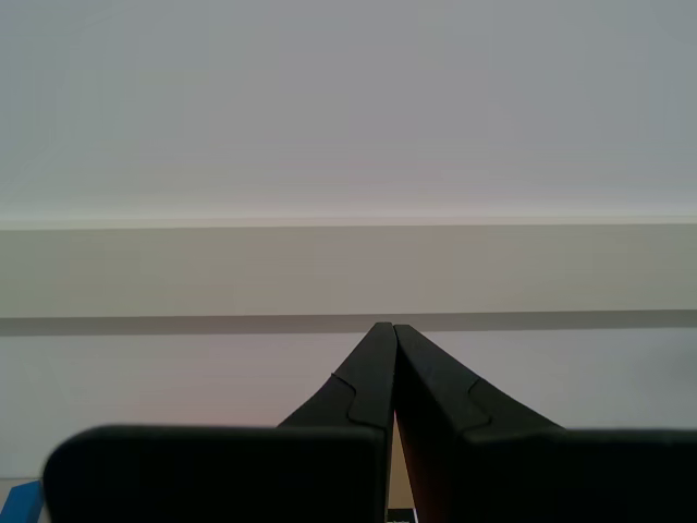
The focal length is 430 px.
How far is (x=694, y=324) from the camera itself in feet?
1.592

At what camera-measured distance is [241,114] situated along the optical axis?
417 mm

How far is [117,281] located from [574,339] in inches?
20.68

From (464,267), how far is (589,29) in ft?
0.811

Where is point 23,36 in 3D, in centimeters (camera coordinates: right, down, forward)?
(-30.7, -21.3, 40.3)

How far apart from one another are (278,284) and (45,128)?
0.931ft

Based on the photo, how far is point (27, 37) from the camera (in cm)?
40.4

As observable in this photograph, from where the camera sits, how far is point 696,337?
49.1cm

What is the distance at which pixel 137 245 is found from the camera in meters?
0.464

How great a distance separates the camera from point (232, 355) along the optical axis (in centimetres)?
50.6

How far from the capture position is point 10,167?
0.447 meters

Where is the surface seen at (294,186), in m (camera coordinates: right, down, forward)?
(-0.055, -0.077, 0.443)

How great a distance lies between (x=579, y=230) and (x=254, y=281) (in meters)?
0.348

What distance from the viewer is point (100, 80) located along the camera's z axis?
41.5 centimetres

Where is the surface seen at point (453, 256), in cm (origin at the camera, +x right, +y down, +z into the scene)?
(11.2, -0.5, 45.7)

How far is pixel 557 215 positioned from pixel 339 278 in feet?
0.782

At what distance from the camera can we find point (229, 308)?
1.589 ft

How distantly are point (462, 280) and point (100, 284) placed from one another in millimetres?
401
